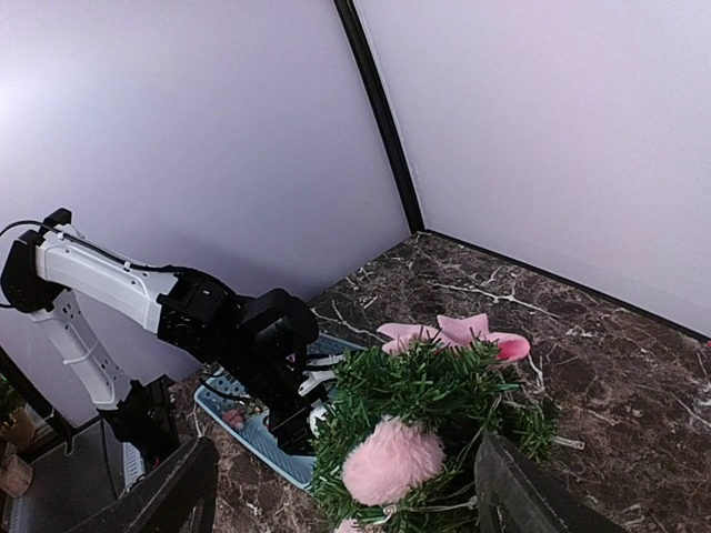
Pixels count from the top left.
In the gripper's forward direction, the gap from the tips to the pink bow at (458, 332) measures 16.7 cm.
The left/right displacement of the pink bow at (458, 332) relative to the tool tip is 8.4 cm to the right.
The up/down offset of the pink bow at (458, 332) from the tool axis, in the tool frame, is 7.6 cm down.
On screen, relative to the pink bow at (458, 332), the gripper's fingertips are lower.
